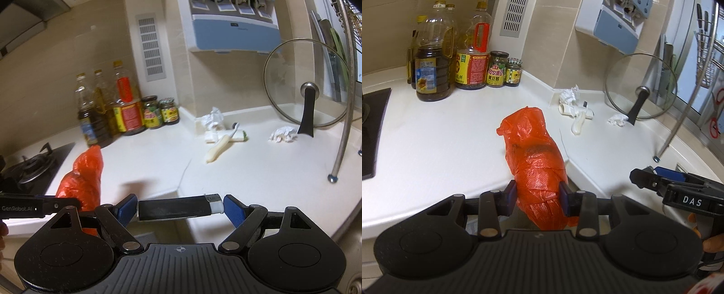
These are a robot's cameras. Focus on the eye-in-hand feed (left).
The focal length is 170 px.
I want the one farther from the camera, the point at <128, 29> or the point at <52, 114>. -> point at <52, 114>
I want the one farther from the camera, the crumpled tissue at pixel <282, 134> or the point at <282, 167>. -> crumpled tissue at pixel <282, 134>
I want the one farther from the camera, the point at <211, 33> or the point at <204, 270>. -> point at <211, 33>
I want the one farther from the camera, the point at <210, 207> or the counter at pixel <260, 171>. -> counter at pixel <260, 171>
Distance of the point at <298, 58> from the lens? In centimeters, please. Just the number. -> 47.0
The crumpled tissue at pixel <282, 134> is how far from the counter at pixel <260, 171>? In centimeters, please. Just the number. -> 17.3
